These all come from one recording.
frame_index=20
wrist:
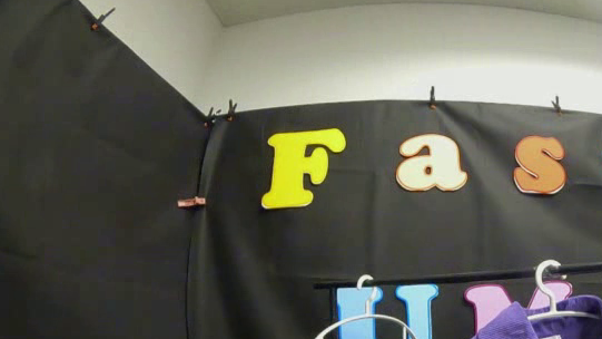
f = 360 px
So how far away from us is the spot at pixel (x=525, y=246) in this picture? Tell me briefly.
Close to 0.92 m.
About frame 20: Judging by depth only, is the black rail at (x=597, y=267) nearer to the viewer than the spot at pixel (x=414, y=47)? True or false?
True
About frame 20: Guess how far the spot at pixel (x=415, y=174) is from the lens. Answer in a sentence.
The camera is 1.13 m from the spot at pixel (x=415, y=174).
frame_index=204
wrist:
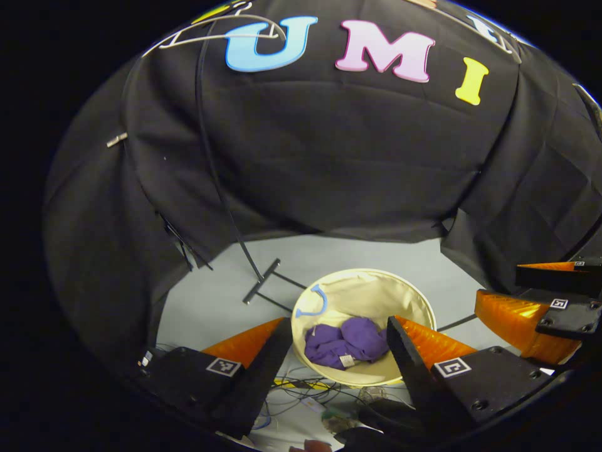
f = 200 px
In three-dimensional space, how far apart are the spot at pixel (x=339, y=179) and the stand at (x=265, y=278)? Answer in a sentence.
I'd say 0.68 m.
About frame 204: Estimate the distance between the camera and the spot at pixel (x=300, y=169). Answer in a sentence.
It's roughly 0.78 m from the lens.
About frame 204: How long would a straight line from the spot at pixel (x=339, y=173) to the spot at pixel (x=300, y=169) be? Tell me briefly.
Around 0.16 m, point to point.
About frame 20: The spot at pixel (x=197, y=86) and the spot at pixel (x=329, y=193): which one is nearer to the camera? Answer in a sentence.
That would be the spot at pixel (x=329, y=193).
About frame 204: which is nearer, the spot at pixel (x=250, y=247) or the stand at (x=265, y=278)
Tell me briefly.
Closer: the stand at (x=265, y=278)
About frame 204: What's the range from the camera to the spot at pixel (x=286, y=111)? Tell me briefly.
Estimated at 0.60 m.
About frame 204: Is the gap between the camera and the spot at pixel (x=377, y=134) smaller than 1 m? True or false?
True
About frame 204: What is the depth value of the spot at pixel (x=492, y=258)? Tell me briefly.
Roughly 0.78 m.
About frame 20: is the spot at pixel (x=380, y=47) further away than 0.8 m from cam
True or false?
True
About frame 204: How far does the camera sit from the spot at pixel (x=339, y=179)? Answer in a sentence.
Its depth is about 0.81 m.
